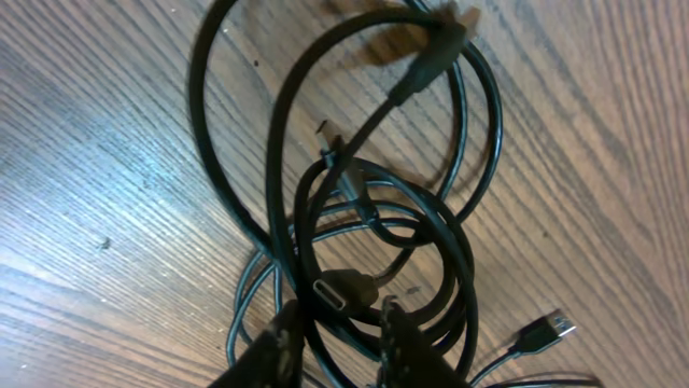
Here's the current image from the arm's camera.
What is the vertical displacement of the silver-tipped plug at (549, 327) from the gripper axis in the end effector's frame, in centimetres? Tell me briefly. Looks like 12.3 centimeters down.
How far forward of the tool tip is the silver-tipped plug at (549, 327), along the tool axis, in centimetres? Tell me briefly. Roughly 11.1 centimeters ahead of the tips.
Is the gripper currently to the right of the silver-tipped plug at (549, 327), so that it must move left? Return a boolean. false
